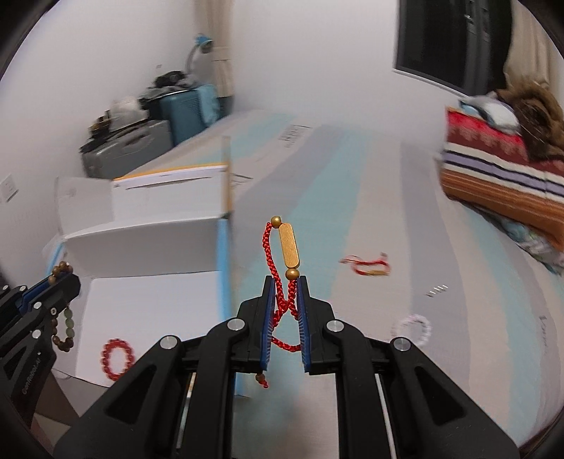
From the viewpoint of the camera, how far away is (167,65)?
2.903 feet

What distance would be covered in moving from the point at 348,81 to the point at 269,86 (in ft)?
1.532

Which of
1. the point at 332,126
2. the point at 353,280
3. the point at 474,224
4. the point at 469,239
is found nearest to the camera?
the point at 353,280

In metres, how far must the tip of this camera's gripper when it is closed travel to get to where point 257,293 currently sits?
0.229

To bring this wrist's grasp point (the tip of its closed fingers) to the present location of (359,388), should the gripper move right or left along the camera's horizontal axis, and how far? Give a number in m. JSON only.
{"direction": "right", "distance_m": 0.018}

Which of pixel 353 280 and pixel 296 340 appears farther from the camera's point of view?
pixel 353 280

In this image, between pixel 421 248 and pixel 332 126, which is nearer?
pixel 421 248

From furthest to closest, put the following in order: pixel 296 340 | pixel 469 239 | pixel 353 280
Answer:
pixel 469 239 > pixel 353 280 > pixel 296 340

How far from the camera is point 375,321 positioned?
0.306 metres

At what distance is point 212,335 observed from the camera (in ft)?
0.221

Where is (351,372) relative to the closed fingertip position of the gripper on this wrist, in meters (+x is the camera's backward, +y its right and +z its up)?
(0.078, 0.017, -0.005)

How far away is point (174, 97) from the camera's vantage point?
2.752ft

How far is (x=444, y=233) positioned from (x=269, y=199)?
50.8cm

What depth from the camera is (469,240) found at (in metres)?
0.485

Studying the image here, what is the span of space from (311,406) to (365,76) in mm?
1301

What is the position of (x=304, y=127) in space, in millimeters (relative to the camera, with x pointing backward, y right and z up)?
(-1042, 86, 533)

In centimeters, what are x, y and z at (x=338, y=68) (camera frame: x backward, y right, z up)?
(-91.3, 27.3, 87.0)

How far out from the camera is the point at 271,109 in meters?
1.187

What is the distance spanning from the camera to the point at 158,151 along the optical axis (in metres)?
0.880

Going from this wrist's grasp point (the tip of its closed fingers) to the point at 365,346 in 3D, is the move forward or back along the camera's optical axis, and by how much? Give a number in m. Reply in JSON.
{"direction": "back", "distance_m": 0.066}

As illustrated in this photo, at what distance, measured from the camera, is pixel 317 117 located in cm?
112.1

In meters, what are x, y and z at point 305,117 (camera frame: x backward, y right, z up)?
(-1.144, 0.104, 0.653)

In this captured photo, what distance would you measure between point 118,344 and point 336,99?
1.314m

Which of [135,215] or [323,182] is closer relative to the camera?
[135,215]

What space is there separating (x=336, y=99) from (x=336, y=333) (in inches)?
48.77

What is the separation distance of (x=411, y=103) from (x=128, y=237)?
128.8cm

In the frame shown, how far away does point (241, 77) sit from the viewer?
1092mm
